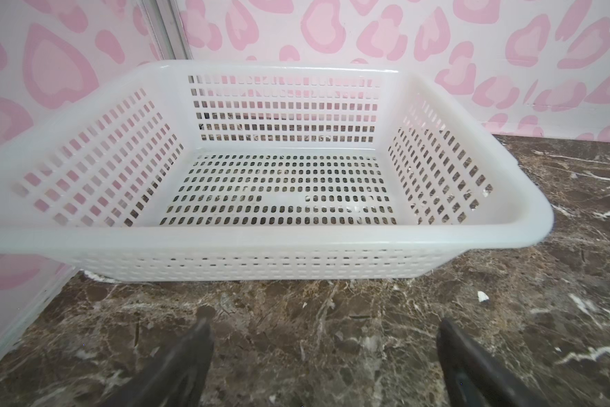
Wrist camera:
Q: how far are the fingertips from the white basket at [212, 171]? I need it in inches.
10.6 inches

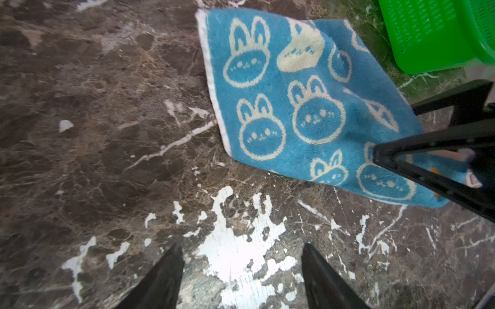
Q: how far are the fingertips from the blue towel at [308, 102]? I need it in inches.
6.0 inches

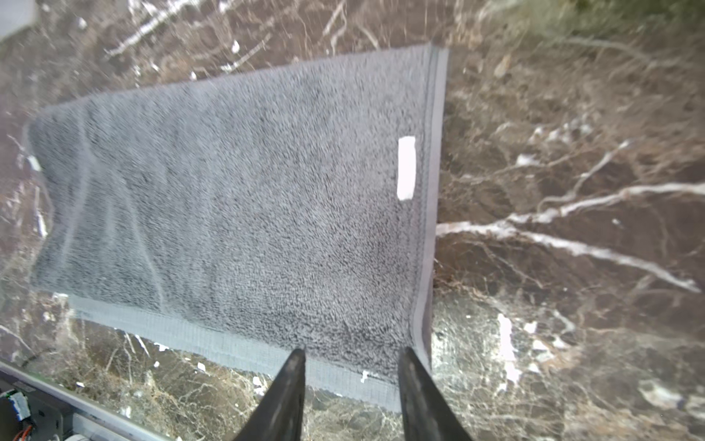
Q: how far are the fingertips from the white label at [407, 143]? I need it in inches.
4.9 inches

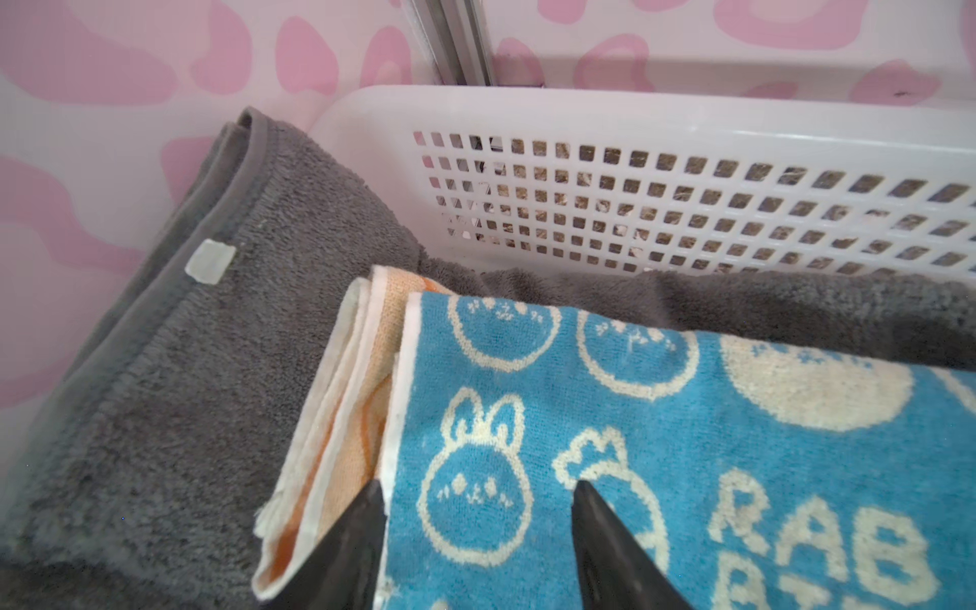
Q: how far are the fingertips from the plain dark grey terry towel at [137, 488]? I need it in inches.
4.0 inches

